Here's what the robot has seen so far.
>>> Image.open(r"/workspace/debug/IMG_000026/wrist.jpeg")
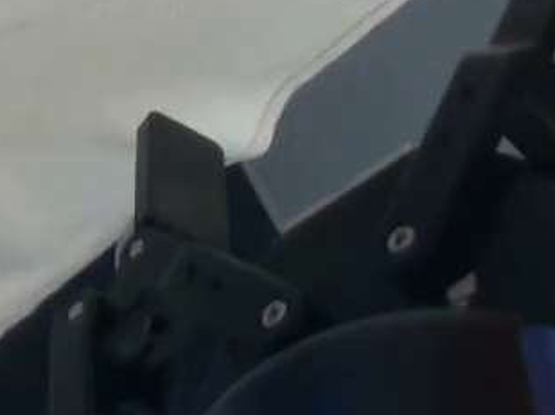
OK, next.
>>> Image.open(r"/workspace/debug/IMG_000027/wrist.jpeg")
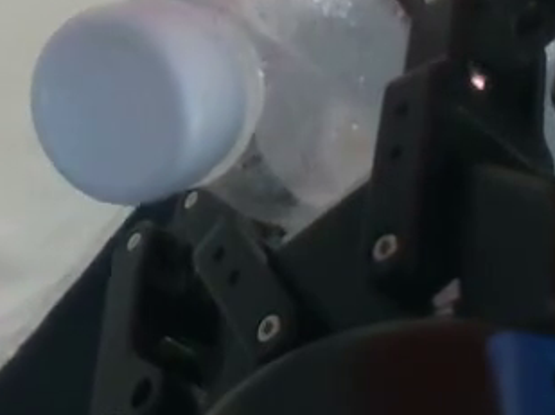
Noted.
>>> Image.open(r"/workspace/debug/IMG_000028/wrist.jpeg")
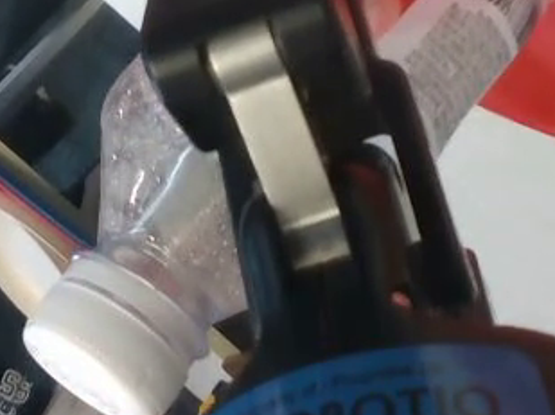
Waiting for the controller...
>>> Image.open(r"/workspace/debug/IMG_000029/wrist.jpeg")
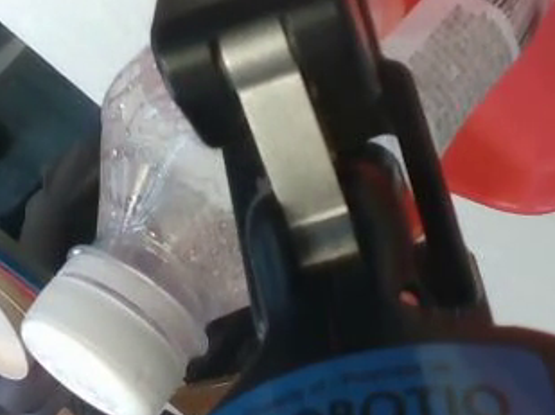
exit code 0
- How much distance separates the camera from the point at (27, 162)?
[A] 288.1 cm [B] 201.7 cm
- A
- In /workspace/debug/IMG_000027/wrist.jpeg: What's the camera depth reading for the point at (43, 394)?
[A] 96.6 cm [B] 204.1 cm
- A
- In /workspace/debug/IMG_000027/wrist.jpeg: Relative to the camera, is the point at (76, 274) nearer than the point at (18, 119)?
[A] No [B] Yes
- A
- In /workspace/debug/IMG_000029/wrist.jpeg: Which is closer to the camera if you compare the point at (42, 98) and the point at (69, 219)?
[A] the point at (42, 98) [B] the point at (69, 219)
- B
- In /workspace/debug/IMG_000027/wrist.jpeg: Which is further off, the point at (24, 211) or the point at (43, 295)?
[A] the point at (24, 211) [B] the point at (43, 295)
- B
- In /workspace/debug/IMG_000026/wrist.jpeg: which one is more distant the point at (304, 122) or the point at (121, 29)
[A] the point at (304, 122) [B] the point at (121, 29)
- A
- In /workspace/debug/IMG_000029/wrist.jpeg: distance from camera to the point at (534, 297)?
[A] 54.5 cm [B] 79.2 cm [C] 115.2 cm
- A
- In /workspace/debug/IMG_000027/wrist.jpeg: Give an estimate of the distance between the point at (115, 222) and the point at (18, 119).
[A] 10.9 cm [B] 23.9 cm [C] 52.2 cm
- B
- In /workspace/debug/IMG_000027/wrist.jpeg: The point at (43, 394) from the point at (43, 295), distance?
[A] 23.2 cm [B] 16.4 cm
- B
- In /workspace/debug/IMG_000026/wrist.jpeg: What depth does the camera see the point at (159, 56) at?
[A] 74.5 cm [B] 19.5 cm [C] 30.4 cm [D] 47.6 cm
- D
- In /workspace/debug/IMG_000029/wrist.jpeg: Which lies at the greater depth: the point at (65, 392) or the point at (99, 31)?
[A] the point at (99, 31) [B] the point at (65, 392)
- B
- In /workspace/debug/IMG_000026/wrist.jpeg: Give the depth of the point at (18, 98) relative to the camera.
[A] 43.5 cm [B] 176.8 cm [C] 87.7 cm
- A
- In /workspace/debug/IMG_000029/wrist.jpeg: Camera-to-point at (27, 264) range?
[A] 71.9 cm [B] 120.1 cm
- B
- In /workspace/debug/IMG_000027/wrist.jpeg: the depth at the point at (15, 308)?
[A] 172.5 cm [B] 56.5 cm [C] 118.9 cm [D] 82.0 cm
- D
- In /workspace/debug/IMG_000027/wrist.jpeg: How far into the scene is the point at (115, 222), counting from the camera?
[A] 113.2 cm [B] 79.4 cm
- B
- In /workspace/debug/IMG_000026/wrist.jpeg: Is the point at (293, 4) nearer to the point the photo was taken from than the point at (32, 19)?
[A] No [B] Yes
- A
